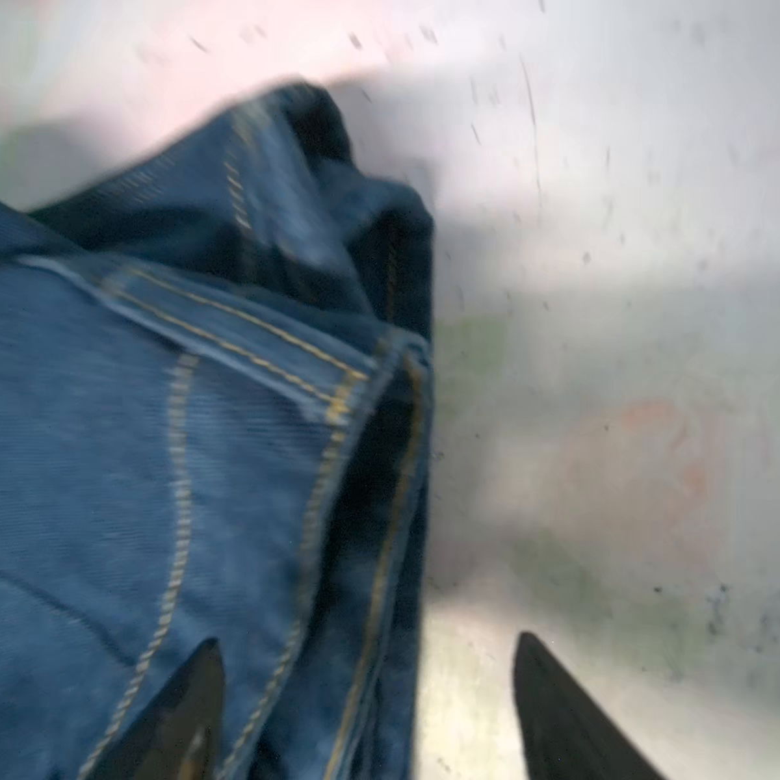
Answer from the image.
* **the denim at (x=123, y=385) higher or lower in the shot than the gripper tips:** higher
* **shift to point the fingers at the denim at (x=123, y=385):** left 4.9 cm, up 4.9 cm
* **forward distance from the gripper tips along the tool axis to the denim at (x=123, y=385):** 2.5 cm
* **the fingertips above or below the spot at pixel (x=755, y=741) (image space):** above
